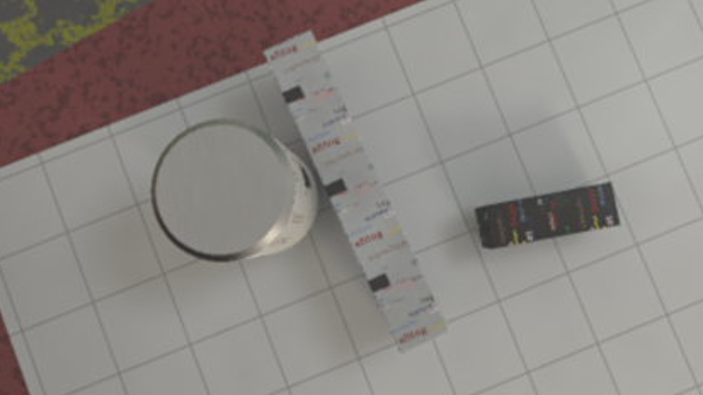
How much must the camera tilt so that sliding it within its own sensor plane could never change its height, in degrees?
5°

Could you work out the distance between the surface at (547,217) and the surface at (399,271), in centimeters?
10.1 cm

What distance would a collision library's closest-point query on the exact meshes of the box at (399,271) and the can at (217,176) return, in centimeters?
0.8 cm

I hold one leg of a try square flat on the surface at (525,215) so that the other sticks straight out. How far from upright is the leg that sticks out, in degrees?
0°

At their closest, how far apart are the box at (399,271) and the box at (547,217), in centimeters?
4.6 cm

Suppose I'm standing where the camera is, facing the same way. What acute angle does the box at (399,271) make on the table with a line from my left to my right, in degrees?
66°

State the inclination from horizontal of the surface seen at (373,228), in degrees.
0°

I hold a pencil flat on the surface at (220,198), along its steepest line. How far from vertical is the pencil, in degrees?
90°

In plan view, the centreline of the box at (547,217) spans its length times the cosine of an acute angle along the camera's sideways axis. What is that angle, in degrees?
10°

